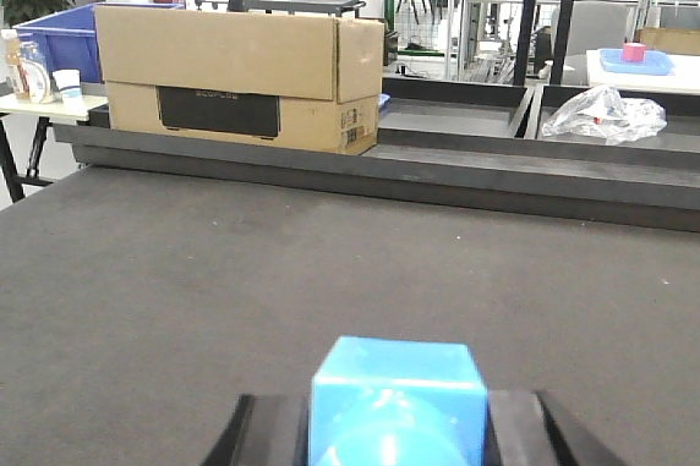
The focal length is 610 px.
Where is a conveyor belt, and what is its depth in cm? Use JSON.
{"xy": [185, 281], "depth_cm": 85.0}
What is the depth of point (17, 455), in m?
0.577
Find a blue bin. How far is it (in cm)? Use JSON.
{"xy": [49, 29], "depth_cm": 174.1}
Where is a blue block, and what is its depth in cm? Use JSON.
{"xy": [392, 465], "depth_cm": 9.1}
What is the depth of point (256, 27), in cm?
102.8
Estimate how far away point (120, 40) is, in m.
1.106
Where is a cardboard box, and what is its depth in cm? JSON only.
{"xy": [234, 73], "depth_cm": 107.8}
